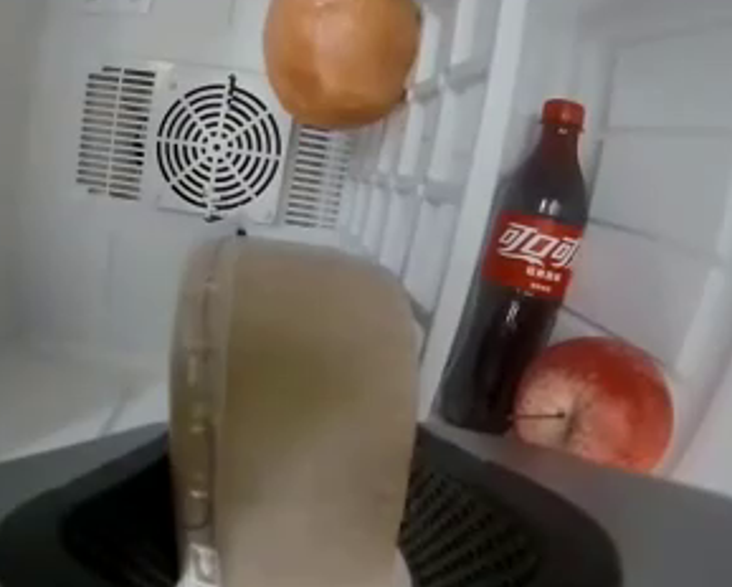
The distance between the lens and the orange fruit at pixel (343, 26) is 0.114 m.
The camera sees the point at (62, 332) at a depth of 0.233 m.
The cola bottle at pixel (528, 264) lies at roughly 0.234 m from the camera.
